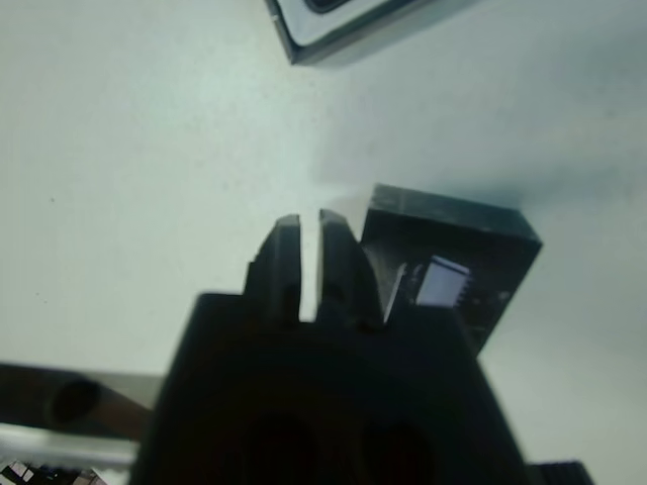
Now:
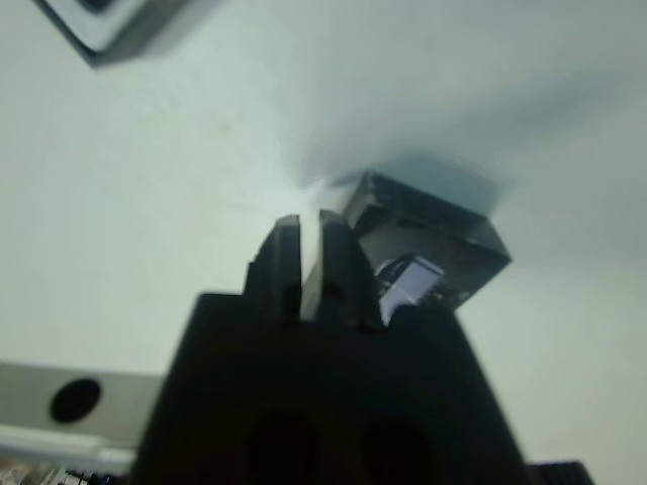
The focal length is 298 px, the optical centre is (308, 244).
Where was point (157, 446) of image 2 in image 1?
on the gripper
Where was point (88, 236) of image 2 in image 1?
[179, 229]
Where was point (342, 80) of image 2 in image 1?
[507, 139]
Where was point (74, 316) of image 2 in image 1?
[123, 303]
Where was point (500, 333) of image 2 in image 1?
[576, 426]
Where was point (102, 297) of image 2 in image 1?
[163, 291]
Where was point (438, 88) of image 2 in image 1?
[600, 168]
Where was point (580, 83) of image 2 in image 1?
out of view
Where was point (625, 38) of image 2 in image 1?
out of view
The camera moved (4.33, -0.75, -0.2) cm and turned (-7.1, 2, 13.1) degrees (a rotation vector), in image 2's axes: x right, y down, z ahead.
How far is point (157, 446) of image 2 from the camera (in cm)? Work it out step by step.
Match in image 1: it moves with the camera, so can't triangulate
Estimated depth ≈ 4.5 cm
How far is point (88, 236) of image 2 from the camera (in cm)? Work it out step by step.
Match in image 1: (179, 229)
Lens distortion: small
Without the rotation = (179, 229) rotated by (7.1, -2, -13.1) degrees = (161, 223)
Disparity in x = 161 − 88 = 73 px
Pixels from centre = 161 − 308 = -147 px
Depth = (focal length × move right − pixels from centre × move ahead) / disparity = (298 × 4.33 − (-147) × (-0.2)) / 73 = (1290.34 − 29.4) / 73 = 1260.94 / 73 = 17.3 cm
